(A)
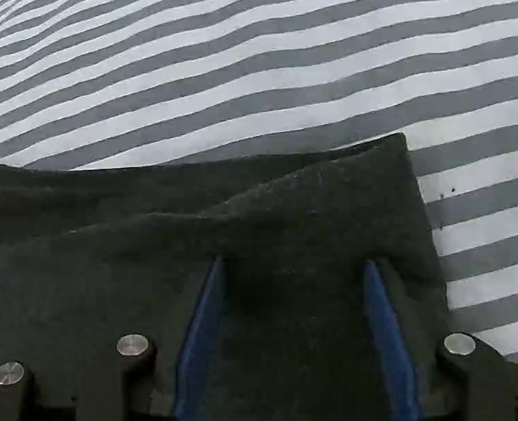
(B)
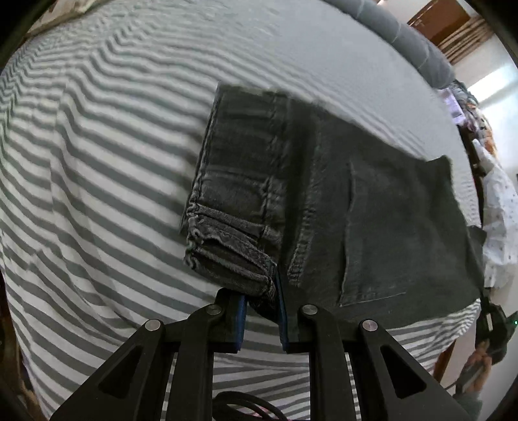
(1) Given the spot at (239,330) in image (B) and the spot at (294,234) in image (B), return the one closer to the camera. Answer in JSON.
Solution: {"value": "spot at (239,330) in image (B)"}
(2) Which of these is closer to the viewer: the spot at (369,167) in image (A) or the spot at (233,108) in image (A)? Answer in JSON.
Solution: {"value": "spot at (369,167) in image (A)"}
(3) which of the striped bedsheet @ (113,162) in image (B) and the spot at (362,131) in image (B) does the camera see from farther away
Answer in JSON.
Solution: {"value": "spot at (362,131) in image (B)"}
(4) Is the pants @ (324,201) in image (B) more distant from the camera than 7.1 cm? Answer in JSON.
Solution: {"value": true}
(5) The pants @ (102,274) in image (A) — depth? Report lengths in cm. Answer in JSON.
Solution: {"value_cm": 13.7}
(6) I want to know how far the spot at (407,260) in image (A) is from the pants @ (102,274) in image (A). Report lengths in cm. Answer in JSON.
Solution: {"value_cm": 9.6}
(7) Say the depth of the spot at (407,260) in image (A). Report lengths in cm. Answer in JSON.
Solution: {"value_cm": 11.0}
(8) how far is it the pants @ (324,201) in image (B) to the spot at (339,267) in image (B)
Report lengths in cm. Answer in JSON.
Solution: {"value_cm": 5.6}
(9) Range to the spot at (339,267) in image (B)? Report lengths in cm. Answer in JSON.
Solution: {"value_cm": 15.1}
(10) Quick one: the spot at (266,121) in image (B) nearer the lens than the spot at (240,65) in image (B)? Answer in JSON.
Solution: {"value": true}
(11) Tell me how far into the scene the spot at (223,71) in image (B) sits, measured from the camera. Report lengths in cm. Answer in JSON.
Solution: {"value_cm": 15.4}
